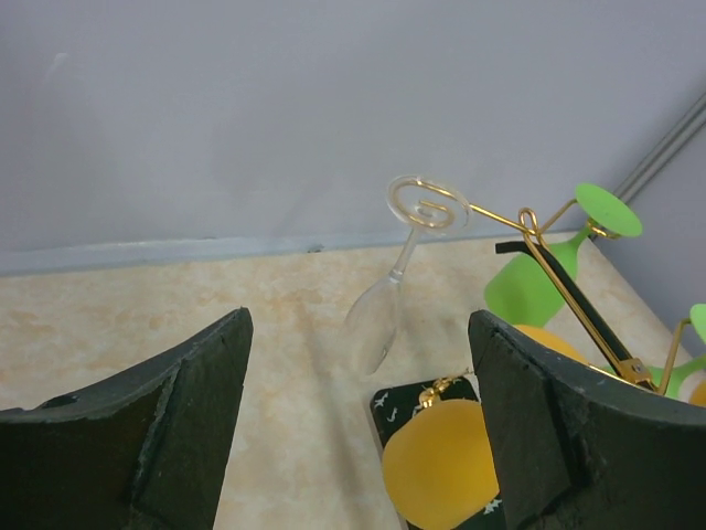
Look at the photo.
1. What's the range from the camera to the spot at <556, 203>?
85 cm
2. Quick one: depth of the spot at <417, 71>?
52 cm
3. Compared with the spot at <596, 52>, is the spot at <319, 25> closer to the camera? (yes/no)
yes
4. If I'm looking through this camera, how far away is the spot at <375, 314>?
41 cm
5. I want to know how far the spot at <418, 443> is from the camera.
31 cm
